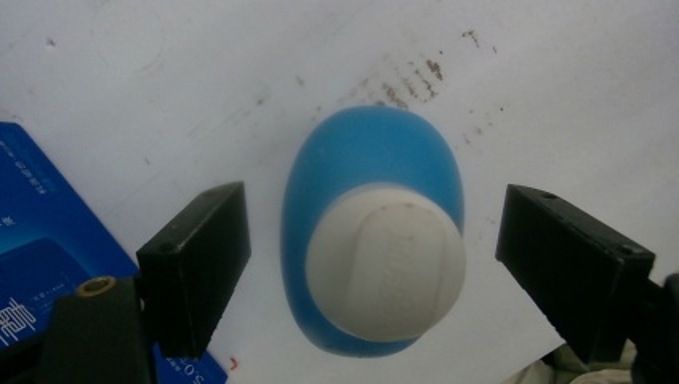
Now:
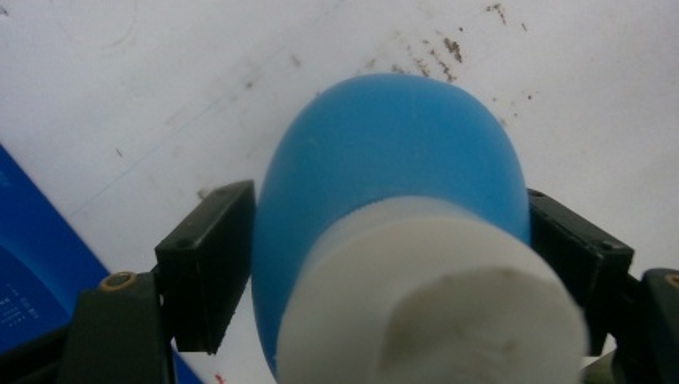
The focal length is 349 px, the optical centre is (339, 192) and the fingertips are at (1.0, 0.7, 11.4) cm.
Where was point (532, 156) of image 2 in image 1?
[505, 159]
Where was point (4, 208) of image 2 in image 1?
[52, 209]
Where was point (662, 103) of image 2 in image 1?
[614, 113]
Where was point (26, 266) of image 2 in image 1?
[73, 258]
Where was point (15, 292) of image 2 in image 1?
[67, 278]
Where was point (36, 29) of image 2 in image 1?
[77, 57]
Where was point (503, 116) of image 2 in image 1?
[479, 125]
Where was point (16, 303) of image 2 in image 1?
[69, 287]
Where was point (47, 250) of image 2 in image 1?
[87, 245]
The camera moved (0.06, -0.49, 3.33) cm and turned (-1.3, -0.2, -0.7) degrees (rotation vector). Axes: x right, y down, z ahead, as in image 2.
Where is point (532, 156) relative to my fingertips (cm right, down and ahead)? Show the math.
Same point in image 1: (505, 159)
Lens distortion: small
With the camera's turn undone = (505, 159) rotated by (1.3, 0.2, 0.7) degrees = (507, 153)
Parallax in x = 507 − 532 = -25 px
Pixels from centre = 507 − 339 = 168 px
Depth = (focal length × move right − pixels from centre × move ahead) / parallax = (349 × 0.06 − 168 × 3.33) / (-25) = (20.94 − 559.44) / (-25) = -538.5 / (-25) = 21.5 cm
Right of the camera = (x − centre x) × depth / focal length = (532 − 339) × 21.5 / 349 = 11.9 cm
Down from the camera = (y − centre y) × depth / focal length = (156 − 192) × 21.5 / 349 = -2.2 cm
From the fingertips = (right, down, depth) − fingertips = (11.9, -2.2, 21.5) − (1.0, 0.7, 11.4) = (10.9, -2.9, 10.1) cm
Would the fingertips close on that exact spot? no
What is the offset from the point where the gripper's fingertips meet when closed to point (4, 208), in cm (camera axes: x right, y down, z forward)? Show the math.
Same point in image 1: (52, 209)
Lens distortion: small
With the camera's turn undone = (52, 209) rotated by (1.3, 0.2, 0.7) degrees = (54, 198)
Parallax in x = 54 − 4 = 50 px
Pixels from centre = 54 − 339 = -285 px
Depth = (focal length × move right − pixels from centre × move ahead) / parallax = (349 × 0.06 − (-285) × 3.33) / 50 = (20.94 − (-949.05)) / 50 = 969.99 / 50 = 19.4 cm
Right of the camera ≈ -18.9 cm
Down from the camera ≈ 0.9 cm
From the fingertips = (right, down, depth) − fingertips = (-18.9, 0.9, 19.4) − (1.0, 0.7, 11.4) = (-19.9, 0.2, 8.0) cm
Would the fingertips close on that exact spot? no
